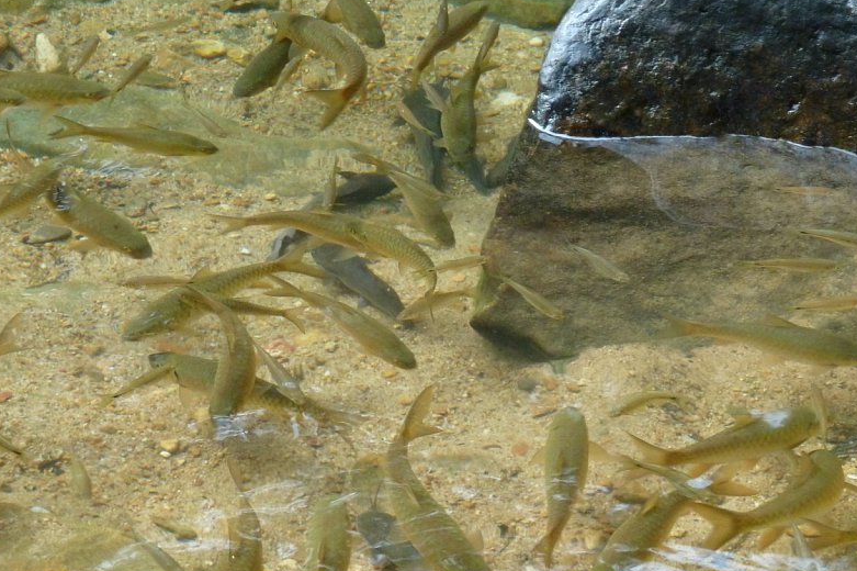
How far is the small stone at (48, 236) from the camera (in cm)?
430.5
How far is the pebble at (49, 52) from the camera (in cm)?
543.8
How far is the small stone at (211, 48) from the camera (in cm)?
566.4
